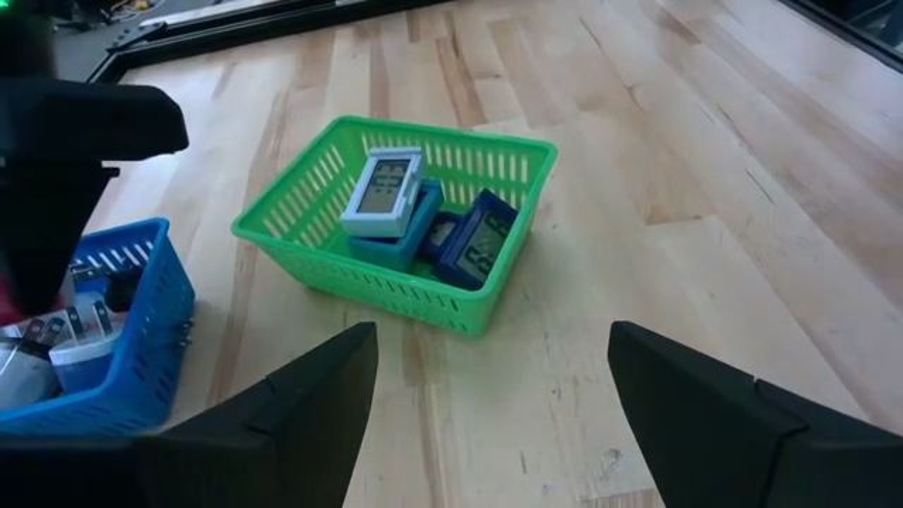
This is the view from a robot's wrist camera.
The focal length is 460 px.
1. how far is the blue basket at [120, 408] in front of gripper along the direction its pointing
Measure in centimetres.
7.2 centimetres
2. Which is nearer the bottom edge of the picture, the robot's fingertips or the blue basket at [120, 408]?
the blue basket at [120, 408]
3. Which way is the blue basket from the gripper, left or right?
left
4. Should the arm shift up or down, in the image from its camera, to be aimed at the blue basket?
down
